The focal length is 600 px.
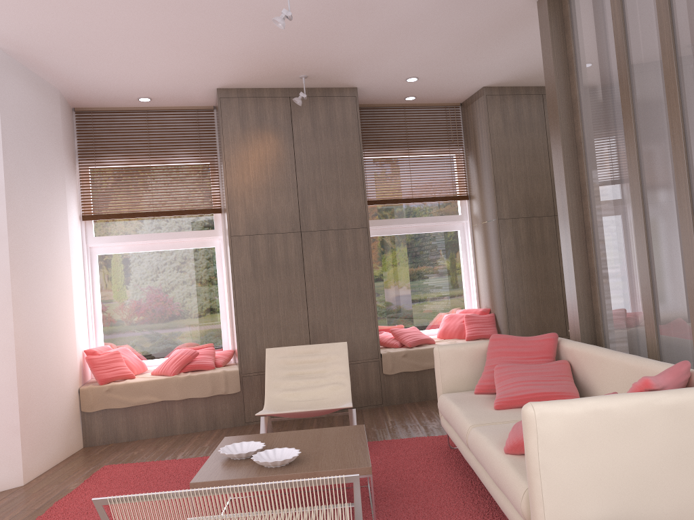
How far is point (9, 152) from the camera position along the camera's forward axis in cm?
454

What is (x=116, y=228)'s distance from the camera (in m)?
6.14

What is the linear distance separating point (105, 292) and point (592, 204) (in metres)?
4.66

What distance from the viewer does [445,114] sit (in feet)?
23.0

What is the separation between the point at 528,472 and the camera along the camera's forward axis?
2.18 metres

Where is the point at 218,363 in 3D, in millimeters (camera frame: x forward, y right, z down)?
(5899, -1261, 1014)

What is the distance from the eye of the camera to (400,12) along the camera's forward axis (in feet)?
14.8

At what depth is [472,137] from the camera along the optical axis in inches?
268

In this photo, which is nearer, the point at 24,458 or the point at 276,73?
the point at 24,458

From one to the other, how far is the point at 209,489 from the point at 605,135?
11.0 feet

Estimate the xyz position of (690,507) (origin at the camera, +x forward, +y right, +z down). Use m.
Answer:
(2.15, 1.23, 0.89)

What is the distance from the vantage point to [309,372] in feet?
16.4

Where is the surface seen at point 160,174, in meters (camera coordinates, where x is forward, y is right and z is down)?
(6.20, -1.93, -0.88)

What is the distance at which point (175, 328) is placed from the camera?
20.6ft

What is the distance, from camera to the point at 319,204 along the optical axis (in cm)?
597

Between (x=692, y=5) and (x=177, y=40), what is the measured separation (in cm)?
352

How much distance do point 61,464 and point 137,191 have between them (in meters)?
2.74

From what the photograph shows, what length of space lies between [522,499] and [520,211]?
461cm

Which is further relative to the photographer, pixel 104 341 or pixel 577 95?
pixel 104 341

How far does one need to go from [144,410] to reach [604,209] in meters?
4.21

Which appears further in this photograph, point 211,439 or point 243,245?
point 243,245

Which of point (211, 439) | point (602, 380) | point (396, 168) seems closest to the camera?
point (602, 380)

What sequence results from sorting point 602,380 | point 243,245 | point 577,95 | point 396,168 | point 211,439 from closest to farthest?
point 602,380
point 577,95
point 211,439
point 243,245
point 396,168
